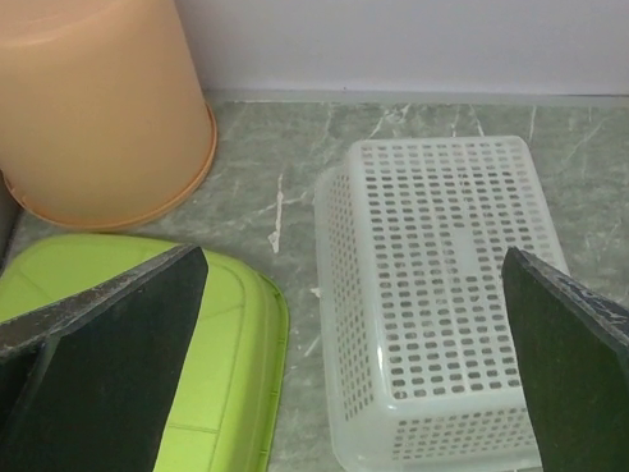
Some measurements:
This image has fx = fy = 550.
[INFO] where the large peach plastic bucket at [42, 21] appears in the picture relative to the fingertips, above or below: above
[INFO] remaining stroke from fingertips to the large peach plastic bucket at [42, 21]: 293 millimetres
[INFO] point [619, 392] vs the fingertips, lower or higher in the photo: lower
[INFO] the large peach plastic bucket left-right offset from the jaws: 258 millimetres left
